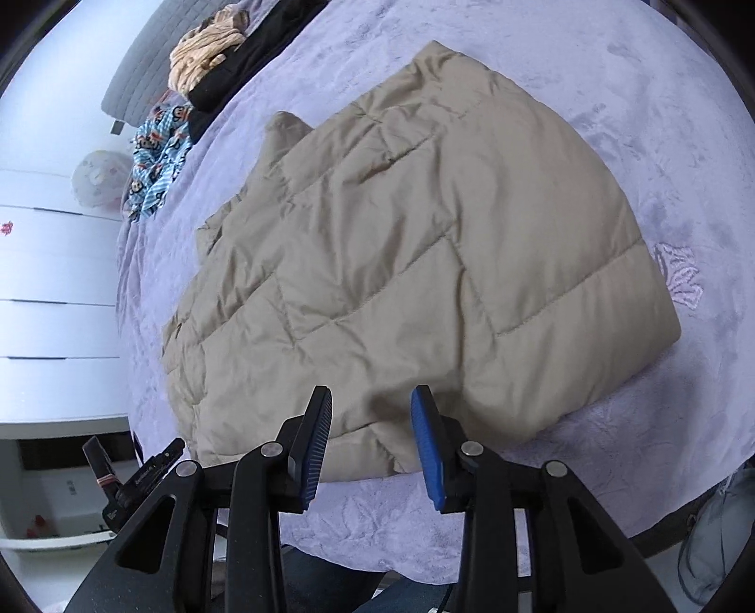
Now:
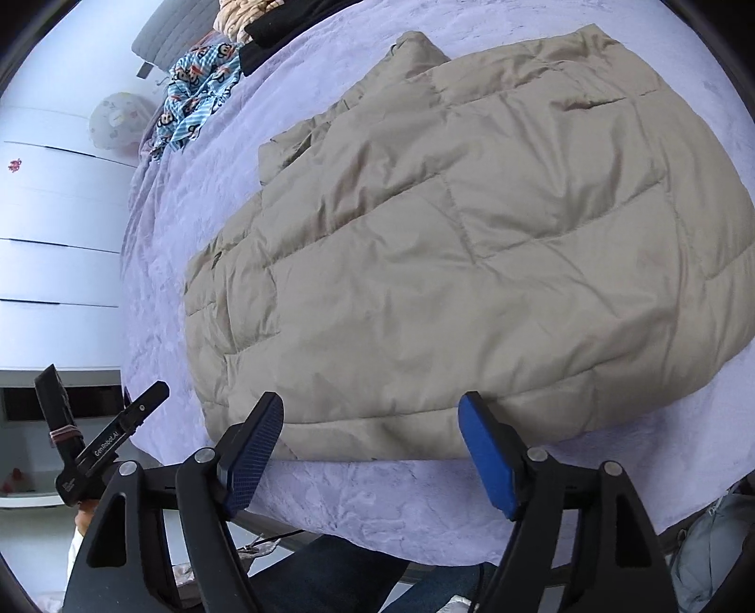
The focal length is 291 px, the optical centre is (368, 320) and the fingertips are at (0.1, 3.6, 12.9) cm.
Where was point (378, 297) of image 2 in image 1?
[244, 372]
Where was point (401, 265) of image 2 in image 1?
[258, 347]
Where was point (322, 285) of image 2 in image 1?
[220, 362]
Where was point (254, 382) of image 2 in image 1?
[204, 427]
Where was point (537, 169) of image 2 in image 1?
[323, 262]
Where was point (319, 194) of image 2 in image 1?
[216, 291]
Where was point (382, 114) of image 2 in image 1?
[245, 217]
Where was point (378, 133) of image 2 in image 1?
[240, 239]
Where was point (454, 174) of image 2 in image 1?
[280, 272]
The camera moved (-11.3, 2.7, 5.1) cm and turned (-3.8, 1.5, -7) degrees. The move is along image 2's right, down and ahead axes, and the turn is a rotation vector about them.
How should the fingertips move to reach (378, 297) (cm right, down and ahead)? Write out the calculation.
Same point in image 1: (244, 372)
Lens distortion: too large to triangulate
Depth ~ 16.7 cm
Right of the camera = (x - centre x) * depth / focal length = (378 - 368) * 16.7 / 291 = 0.6 cm
Down from the camera = (y - centre y) * depth / focal length = (297 - 320) * 16.7 / 291 = -1.3 cm
From the fingertips = (right, down, depth) - fingertips = (0.6, -1.3, 16.7) - (0.1, 3.6, 12.9) = (0.5, -4.9, 3.8) cm
Between the fingers? no
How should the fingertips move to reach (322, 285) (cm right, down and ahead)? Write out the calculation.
Same point in image 1: (220, 362)
Lens distortion: too large to triangulate
Depth ~ 19.2 cm
Right of the camera = (x - centre x) * depth / focal length = (322 - 368) * 19.2 / 291 = -3.0 cm
Down from the camera = (y - centre y) * depth / focal length = (285 - 320) * 19.2 / 291 = -2.3 cm
From the fingertips = (right, down, depth) - fingertips = (-3.0, -2.3, 19.2) - (0.1, 3.6, 12.9) = (-3.1, -5.9, 6.3) cm
Between the fingers? no
